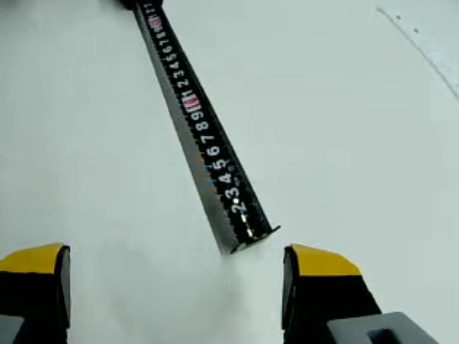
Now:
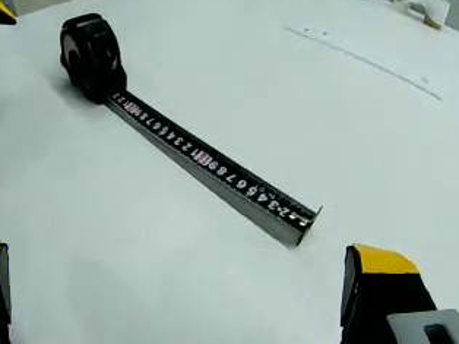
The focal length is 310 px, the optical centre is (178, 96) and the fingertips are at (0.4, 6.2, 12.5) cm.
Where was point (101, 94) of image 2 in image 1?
out of view
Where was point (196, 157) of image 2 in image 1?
[185, 99]
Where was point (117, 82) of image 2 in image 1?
out of view
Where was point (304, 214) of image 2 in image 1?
[259, 223]
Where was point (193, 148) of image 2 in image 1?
[188, 88]
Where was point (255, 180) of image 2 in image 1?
[229, 153]
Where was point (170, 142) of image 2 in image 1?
[169, 72]
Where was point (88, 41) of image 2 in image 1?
out of view
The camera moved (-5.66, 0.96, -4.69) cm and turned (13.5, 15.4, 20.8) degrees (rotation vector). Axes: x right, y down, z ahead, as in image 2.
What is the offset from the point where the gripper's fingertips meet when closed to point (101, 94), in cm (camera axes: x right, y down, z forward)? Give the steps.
In image 1: out of view, so can't triangulate
Depth by eye ≈ 32.3 cm
Right of the camera ≈ -8.2 cm
Down from the camera ≈ -0.3 cm
Offset = (right, down, depth) - fingertips = (-8.2, -0.3, 32.3) - (0.4, 6.2, 12.5) = (-8.6, -6.5, 19.8) cm
If I closed now, would that point be between the fingertips? no
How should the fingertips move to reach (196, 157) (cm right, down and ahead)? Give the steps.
In image 1: (185, 99)
Lens distortion: small
With the camera's turn undone = (185, 99) rotated by (-13.5, -15.4, -20.8) degrees = (115, 186)
Disparity in x = 115 - 196 = -81 px
Pixels from centre = 115 - 178 = -63 px
Depth = (focal length × move right - pixels from centre × move ahead) / disparity = (310 × (-5.66) - (-63) × (-4.69)) / (-81) = (-1754.6 - 295.47) / (-81) = -2050.07 / (-81) = 25.3 cm
Right of the camera = (x - centre x) × depth / focal length = (196 - 178) × 25.3 / 310 = 1.5 cm
Down from the camera = (y - centre y) × depth / focal length = (157 - 96) × 25.3 / 310 = 5.0 cm
Offset = (right, down, depth) - fingertips = (1.5, 5.0, 25.3) - (0.4, 6.2, 12.5) = (1.1, -1.2, 12.8) cm
If I closed now, would that point be between the fingertips? no
